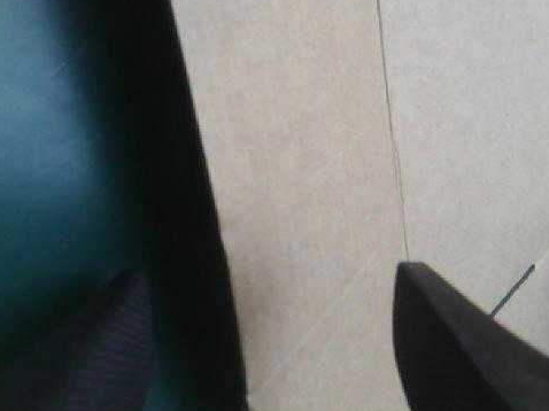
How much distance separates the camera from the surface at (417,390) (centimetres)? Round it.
11 cm
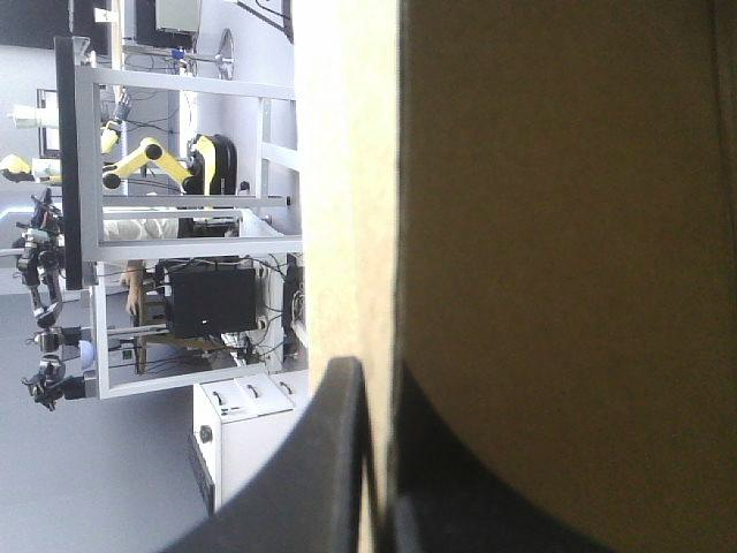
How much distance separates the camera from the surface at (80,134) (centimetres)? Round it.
137 cm
